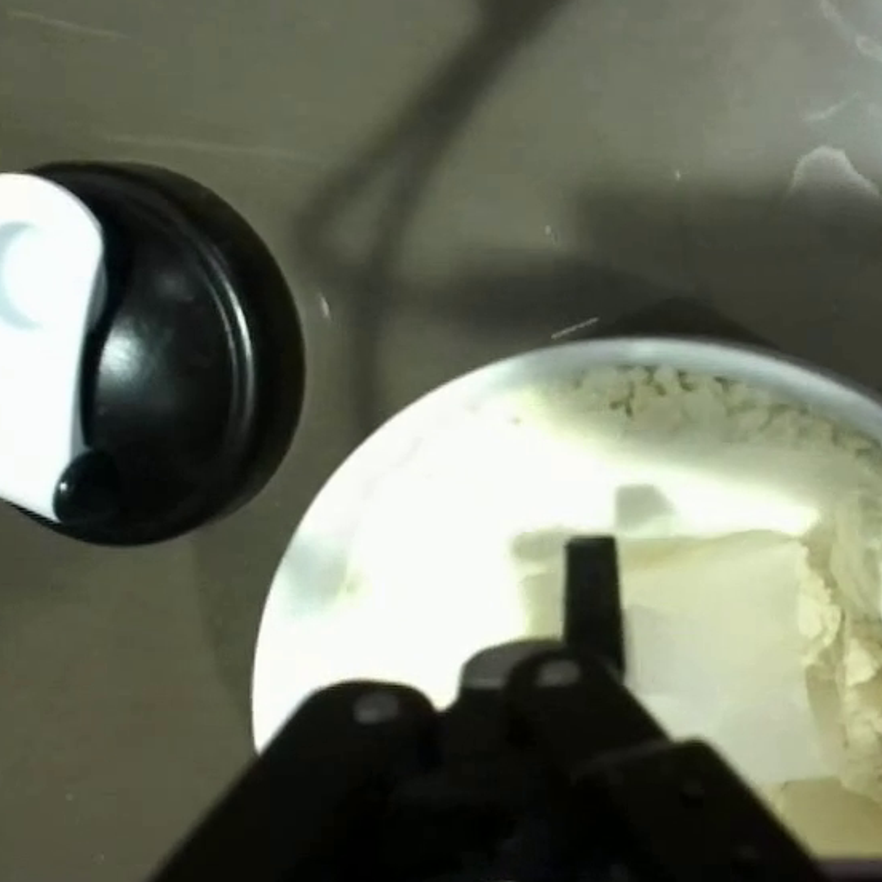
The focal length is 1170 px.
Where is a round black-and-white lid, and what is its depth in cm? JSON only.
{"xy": [130, 352], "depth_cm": 26.8}
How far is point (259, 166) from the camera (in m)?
0.284
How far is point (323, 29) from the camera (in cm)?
27.2
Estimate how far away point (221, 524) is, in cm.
31.0
